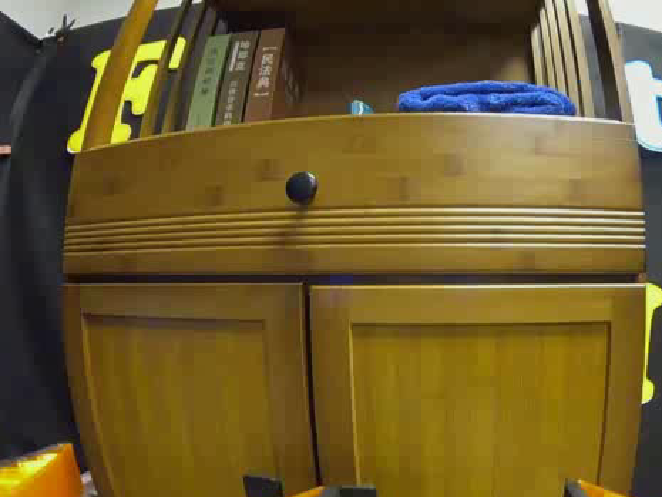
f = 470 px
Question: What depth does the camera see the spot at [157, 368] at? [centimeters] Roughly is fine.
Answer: About 41 centimeters from the camera.

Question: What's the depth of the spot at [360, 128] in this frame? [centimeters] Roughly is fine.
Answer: The camera is 40 centimeters from the spot at [360, 128].

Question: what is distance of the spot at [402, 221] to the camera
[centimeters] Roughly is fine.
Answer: 37 centimeters or so.

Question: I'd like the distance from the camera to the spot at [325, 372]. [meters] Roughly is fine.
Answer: 0.37 meters or so.

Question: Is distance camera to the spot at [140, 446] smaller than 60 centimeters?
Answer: yes

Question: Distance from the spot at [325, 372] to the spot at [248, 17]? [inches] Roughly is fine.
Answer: Somewhere around 34 inches.

